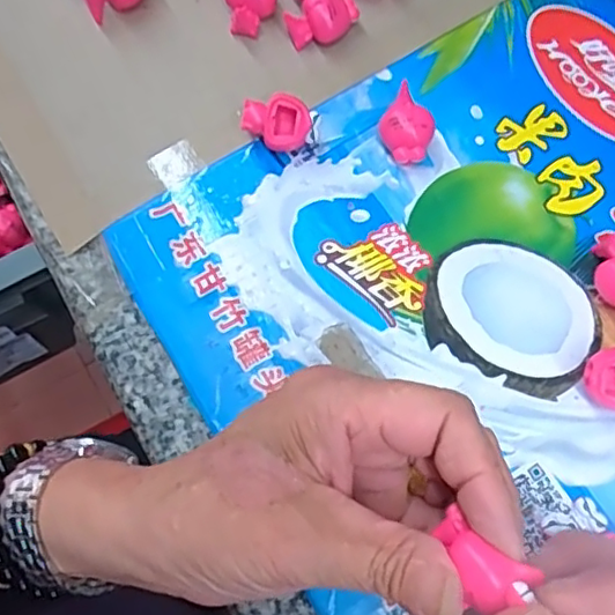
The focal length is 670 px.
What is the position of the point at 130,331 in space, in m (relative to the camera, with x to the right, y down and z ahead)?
(-0.081, 0.011, 0.315)

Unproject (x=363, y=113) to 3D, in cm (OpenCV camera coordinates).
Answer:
(2.8, -9.7, 33.8)

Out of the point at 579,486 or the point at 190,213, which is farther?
the point at 190,213

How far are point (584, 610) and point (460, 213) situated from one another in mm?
190

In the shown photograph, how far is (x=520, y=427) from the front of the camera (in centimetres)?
28.5

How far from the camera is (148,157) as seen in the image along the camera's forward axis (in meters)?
0.333

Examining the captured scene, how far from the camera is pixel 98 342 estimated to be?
0.315 metres

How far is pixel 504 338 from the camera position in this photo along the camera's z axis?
0.975 feet

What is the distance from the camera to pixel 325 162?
32.8 centimetres

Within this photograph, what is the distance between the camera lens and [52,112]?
346 mm

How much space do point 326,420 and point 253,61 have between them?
0.223 m

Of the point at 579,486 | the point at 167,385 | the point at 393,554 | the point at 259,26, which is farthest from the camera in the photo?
the point at 259,26

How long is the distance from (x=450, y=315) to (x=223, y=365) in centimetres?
10.4

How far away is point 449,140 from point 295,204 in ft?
0.269

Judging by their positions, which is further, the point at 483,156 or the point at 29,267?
the point at 29,267

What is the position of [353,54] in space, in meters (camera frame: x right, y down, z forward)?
(0.024, -0.131, 0.350)

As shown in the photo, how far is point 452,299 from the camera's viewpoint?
0.998ft

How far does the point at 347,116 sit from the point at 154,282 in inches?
4.94

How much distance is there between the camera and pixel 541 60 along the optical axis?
34.7 cm

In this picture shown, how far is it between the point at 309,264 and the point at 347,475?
0.421 feet

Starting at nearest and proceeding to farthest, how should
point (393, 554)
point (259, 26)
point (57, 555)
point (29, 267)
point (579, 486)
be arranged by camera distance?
point (393, 554)
point (57, 555)
point (579, 486)
point (259, 26)
point (29, 267)

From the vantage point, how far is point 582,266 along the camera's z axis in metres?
0.308

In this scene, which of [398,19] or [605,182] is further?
[398,19]
